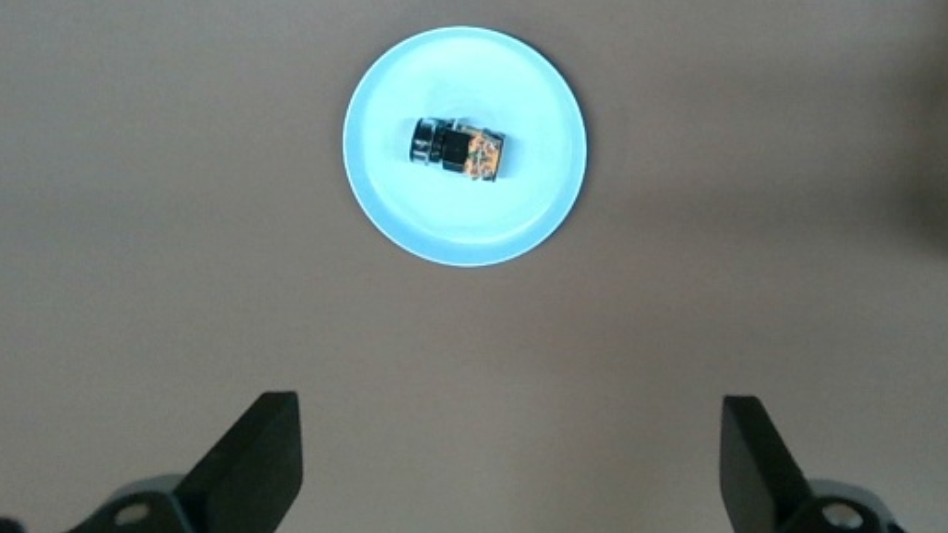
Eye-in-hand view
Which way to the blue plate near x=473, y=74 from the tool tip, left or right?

Left.

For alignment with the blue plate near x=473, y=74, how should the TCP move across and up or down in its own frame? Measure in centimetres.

Left: 5.3 cm, up: 9.7 cm.

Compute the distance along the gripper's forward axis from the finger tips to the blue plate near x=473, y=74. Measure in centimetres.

39.3 cm.

